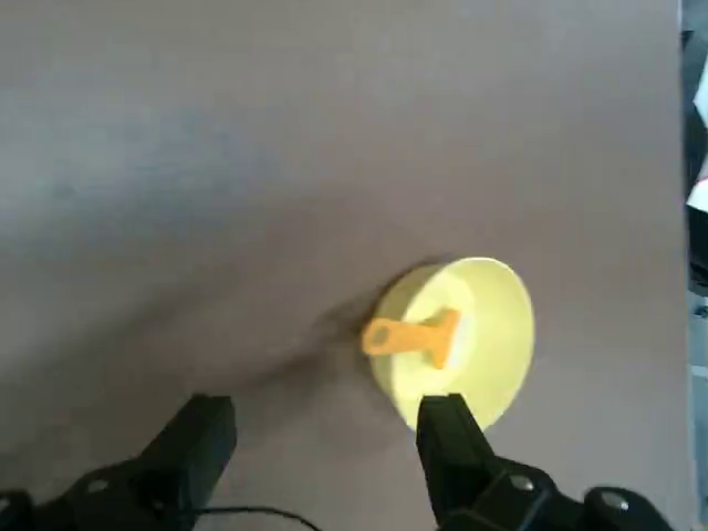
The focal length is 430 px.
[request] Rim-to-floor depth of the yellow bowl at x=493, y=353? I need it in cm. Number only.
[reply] 4.1
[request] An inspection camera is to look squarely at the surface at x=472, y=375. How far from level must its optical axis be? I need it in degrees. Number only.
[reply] 23
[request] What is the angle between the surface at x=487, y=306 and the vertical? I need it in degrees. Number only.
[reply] 21
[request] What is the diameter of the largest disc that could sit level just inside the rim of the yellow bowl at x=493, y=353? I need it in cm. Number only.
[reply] 10.9
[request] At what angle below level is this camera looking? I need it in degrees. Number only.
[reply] 59
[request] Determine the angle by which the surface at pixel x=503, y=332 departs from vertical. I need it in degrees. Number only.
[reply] 21
